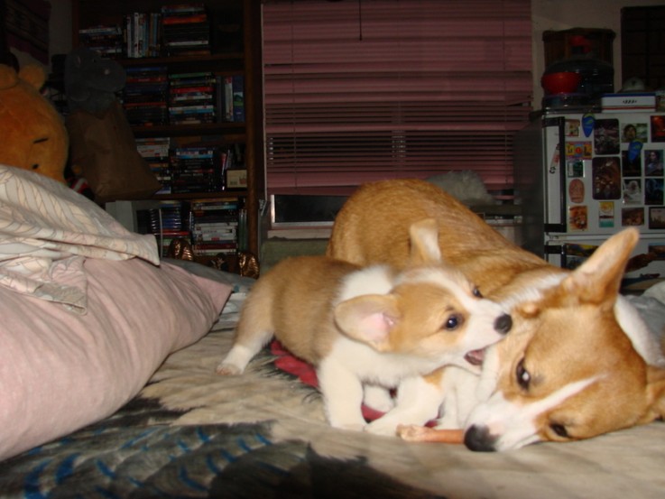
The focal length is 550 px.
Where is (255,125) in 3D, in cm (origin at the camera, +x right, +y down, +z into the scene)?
(-76, -123, 546)

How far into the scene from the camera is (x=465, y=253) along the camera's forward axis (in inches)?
71.4

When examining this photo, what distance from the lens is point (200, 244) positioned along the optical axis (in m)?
5.53

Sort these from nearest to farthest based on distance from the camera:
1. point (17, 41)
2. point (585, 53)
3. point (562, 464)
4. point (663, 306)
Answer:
point (562, 464), point (663, 306), point (17, 41), point (585, 53)

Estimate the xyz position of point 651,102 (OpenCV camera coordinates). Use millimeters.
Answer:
(2614, -1204, 4492)

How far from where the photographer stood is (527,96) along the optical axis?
593 centimetres

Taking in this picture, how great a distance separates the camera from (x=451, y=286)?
1508mm

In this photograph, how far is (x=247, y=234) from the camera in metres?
5.41

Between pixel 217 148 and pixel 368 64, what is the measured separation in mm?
1935

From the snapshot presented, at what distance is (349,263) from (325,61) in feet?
15.0

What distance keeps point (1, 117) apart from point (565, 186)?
4.04 m

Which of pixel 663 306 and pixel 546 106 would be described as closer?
pixel 663 306

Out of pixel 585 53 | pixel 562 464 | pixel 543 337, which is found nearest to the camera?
pixel 562 464

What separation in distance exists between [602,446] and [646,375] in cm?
20

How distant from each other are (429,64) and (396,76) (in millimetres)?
371

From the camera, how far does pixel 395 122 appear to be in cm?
604

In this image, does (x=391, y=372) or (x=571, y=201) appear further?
(x=571, y=201)

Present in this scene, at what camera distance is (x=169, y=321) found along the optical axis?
169 cm

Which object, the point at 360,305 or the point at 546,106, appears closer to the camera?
the point at 360,305

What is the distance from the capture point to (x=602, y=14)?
5.68m

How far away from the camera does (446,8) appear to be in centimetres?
600

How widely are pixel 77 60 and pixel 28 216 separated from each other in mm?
3071

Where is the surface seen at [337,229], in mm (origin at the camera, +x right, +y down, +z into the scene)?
(24, -89, 2471)
